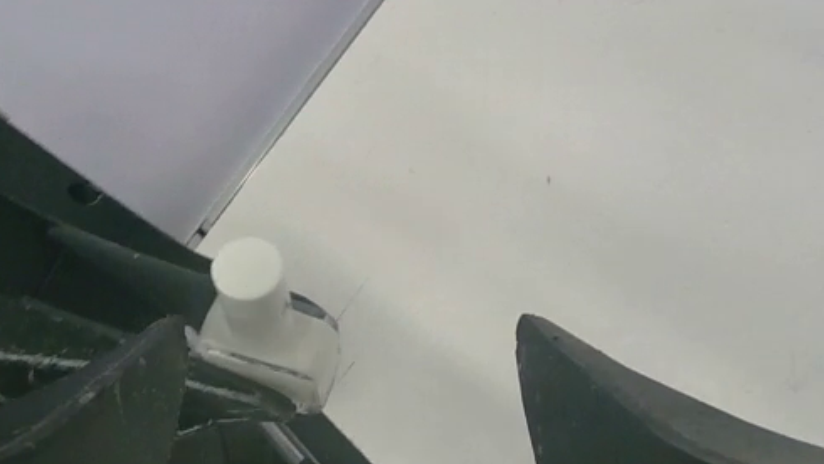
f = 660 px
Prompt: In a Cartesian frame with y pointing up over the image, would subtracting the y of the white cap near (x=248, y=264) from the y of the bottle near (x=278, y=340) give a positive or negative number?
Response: Negative.

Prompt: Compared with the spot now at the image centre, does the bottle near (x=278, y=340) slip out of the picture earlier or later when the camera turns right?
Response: Earlier.

